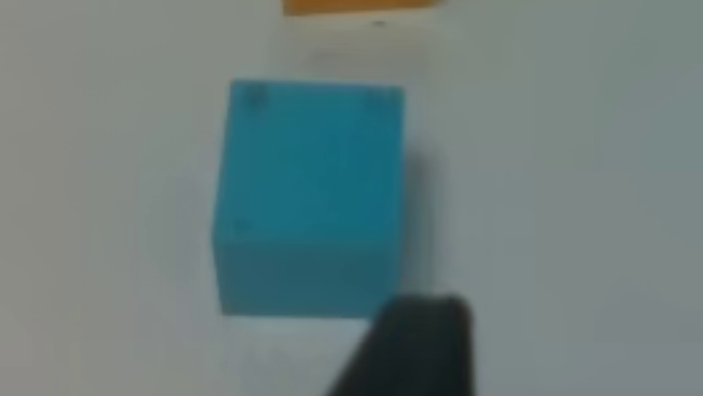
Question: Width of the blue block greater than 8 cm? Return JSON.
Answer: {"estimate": false}

